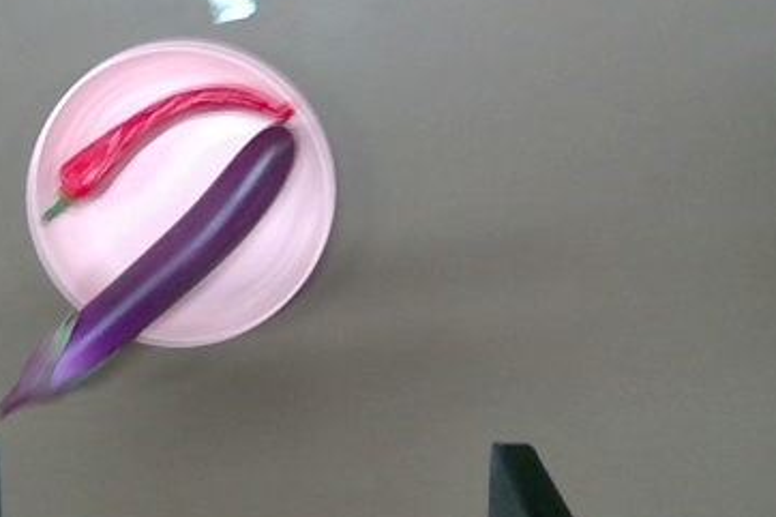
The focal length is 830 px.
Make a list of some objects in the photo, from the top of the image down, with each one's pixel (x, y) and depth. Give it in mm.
red chili pepper: [88, 170], 542 mm
pink plate: [86, 247], 561 mm

